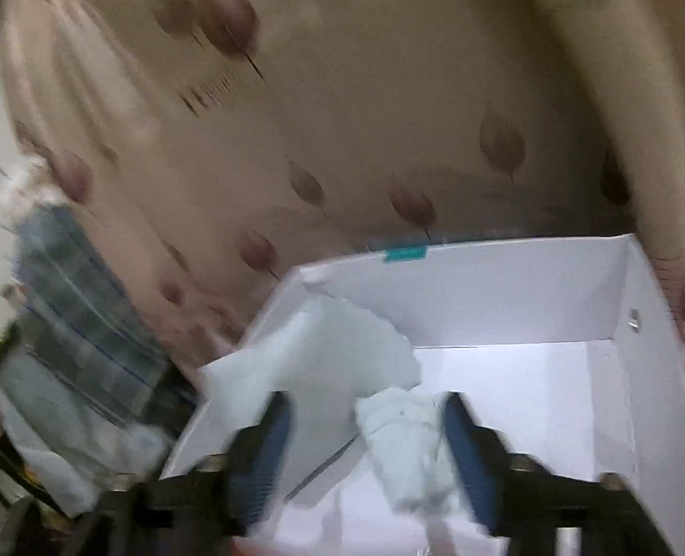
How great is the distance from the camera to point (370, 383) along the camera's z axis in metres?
0.26

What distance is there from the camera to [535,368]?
0.24 metres

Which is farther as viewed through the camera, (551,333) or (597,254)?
(551,333)

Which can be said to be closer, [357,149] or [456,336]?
[456,336]

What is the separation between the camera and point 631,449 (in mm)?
143

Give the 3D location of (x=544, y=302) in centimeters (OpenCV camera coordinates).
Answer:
(16.5, 1.6, 23.5)

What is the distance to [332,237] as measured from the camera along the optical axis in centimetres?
54.4

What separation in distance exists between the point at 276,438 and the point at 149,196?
1.964ft

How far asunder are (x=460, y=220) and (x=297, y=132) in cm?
25.2

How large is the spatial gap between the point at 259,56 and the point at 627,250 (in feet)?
1.47

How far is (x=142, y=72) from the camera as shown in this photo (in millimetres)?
394

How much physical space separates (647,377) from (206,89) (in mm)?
601

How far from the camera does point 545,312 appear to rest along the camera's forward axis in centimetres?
23.9

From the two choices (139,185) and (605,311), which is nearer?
(605,311)

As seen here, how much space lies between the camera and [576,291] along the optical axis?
0.21m

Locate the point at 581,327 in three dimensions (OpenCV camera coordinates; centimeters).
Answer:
(20.7, 3.8, 23.1)

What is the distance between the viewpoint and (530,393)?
0.23 m

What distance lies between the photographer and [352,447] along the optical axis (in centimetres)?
25.1

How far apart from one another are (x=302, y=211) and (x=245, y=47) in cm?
27.8

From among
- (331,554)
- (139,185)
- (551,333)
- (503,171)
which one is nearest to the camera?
(331,554)

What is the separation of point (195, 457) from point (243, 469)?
6.25 inches

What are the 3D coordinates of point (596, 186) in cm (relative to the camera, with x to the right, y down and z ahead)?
(29.0, -11.7, 29.0)

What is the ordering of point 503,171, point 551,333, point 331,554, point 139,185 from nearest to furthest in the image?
point 331,554 < point 551,333 < point 503,171 < point 139,185
